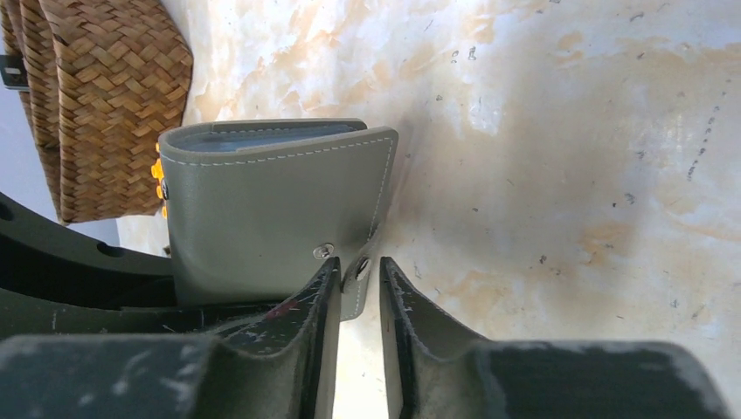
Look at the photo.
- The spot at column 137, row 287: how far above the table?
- 9.1 centimetres
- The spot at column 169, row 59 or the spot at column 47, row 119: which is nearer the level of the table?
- the spot at column 169, row 59
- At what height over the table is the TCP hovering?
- 2.5 centimetres
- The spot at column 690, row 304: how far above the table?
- 0.0 centimetres
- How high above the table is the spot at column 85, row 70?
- 6.6 centimetres
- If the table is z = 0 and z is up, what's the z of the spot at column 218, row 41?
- 0.0 centimetres
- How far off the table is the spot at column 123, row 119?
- 4.3 centimetres
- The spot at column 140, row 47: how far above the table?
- 3.4 centimetres
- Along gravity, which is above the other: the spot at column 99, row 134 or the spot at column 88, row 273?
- the spot at column 88, row 273
